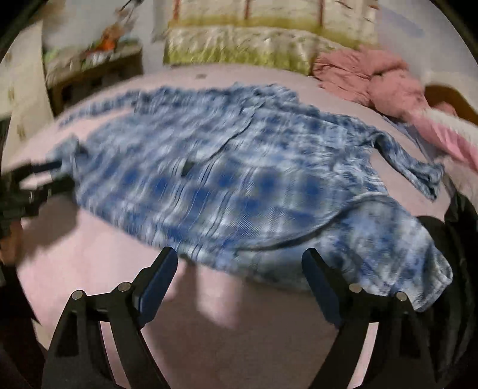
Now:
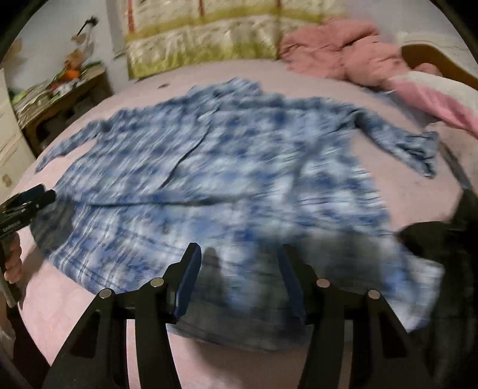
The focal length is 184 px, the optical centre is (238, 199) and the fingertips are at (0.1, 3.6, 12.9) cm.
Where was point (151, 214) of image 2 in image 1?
[204, 175]
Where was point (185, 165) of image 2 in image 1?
[235, 143]
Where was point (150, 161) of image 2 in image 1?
[197, 134]
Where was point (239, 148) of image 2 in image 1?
[281, 141]
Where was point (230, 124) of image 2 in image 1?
[271, 121]
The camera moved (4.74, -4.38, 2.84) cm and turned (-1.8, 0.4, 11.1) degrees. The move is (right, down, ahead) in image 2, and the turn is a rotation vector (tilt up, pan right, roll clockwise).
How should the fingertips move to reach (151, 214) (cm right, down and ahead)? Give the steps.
Match in image 1: (204, 175)
Lens distortion: too large to triangulate
Depth ~ 18.5 cm
Right of the camera ~ -9.5 cm
Down from the camera ~ 1.6 cm
From the fingertips = (right, down, depth) - fingertips = (-9.5, 1.6, 18.5) - (0.1, 3.6, 12.9) = (-9.6, -2.0, 5.6) cm
Would closing now pinch that exact spot? no
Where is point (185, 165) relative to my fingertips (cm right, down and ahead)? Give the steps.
Match in image 1: (235, 143)
Lens distortion: small
Corrected for the turn = (235, 143) rotated by (1.8, -0.4, -11.1) degrees = (222, 138)
Shift in x = 222 - 185 = 37 px
Pixels from centre = 222 - 238 = -16 px
Depth = (focal length * move right - pixels from centre * move ahead) / shift = (184 * 4.74 - (-16) * 2.84) / 37 = (872.16 - (-45.44)) / 37 = 917.6 / 37 = 24.8 cm
Right of the camera ~ -7.5 cm
Down from the camera ~ -4.7 cm
From the fingertips = (right, down, depth) - fingertips = (-7.5, -4.7, 24.8) - (0.1, 3.6, 12.9) = (-7.6, -8.3, 11.9) cm
Would closing now pinch that exact spot? no
